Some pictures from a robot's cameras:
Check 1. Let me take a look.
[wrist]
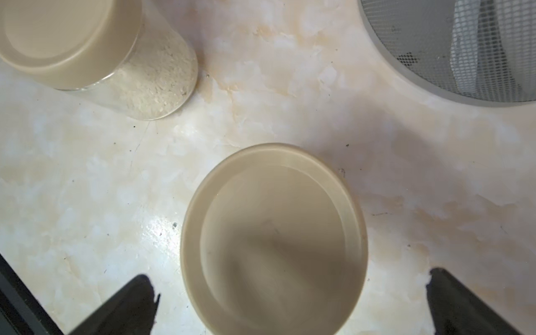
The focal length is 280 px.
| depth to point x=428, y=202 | 9 inches |
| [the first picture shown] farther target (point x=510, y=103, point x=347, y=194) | point x=510, y=103 |
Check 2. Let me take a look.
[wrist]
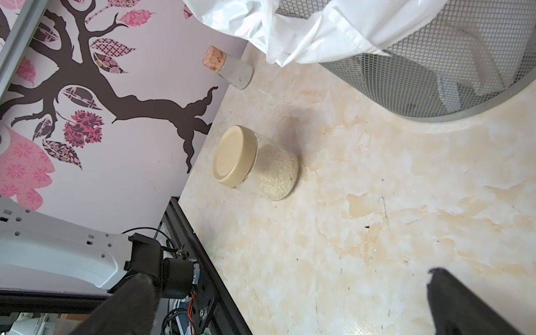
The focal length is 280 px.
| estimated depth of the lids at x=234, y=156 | 16 inches |
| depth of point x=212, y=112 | 34 inches |
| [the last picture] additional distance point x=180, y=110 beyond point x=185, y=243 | 6 inches |
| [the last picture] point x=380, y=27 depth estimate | 6 inches |
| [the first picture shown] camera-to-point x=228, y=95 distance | 10 inches |
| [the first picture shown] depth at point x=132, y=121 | 11 inches |
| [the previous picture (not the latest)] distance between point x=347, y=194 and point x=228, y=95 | 7 inches |
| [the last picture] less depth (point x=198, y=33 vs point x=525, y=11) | point x=525, y=11 |
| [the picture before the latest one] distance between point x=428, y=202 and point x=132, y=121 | 11 inches |
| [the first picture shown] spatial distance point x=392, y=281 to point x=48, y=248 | 12 inches |
